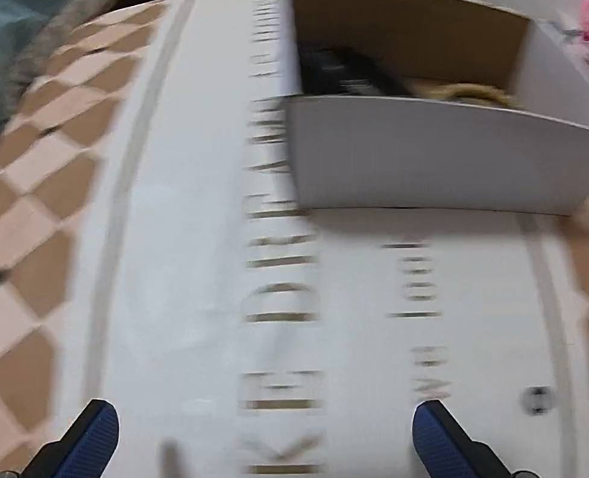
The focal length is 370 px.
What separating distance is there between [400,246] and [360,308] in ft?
0.124

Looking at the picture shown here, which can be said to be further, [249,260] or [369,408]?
[249,260]

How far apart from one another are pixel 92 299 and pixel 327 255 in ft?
0.383

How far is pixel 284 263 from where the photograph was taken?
16.9 cm

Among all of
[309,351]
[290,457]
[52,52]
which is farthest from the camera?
[52,52]

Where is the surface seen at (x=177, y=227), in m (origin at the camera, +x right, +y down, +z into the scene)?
(-0.059, -0.007, 0.180)

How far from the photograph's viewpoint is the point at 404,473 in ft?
0.397

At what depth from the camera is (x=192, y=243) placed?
176 mm

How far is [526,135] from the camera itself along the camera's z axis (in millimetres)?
132

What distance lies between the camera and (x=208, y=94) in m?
0.235

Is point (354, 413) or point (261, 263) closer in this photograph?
point (354, 413)

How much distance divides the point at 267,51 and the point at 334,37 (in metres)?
0.066

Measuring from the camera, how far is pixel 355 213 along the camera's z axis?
0.598 feet

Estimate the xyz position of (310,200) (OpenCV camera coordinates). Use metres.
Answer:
(0.008, -0.019, 0.178)

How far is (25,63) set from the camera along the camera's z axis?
33.5 cm

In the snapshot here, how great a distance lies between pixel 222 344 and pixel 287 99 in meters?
0.102

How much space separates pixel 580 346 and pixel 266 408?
163 millimetres

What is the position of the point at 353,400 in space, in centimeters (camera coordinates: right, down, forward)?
(2.5, 6.4, 13.7)

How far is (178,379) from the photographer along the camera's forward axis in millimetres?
142

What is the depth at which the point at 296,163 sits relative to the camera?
15.4 cm

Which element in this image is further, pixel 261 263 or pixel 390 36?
pixel 390 36

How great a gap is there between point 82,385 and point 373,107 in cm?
17.0

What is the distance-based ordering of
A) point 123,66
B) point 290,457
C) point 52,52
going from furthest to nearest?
point 52,52 > point 123,66 > point 290,457
